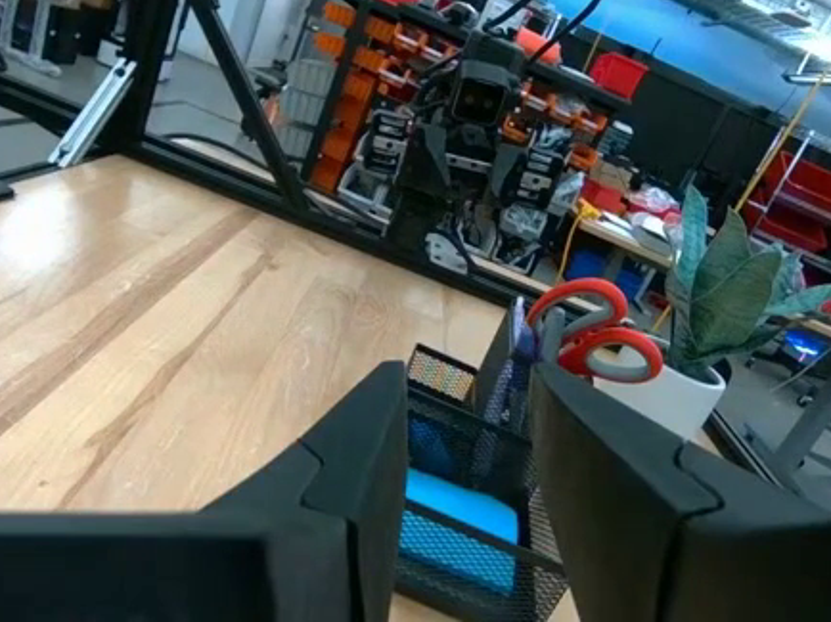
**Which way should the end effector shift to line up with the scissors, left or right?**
Right

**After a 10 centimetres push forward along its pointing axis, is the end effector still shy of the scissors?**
Yes

